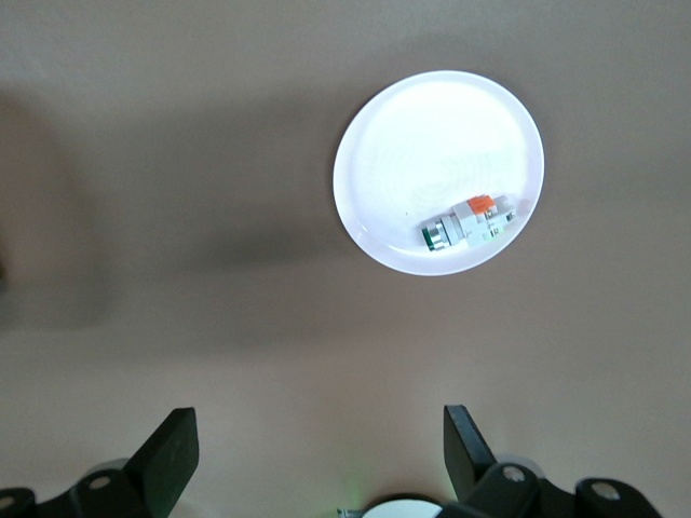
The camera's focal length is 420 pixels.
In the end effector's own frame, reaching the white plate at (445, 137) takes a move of 9.8 centimetres right, 14.3 centimetres up and 21.9 centimetres forward.
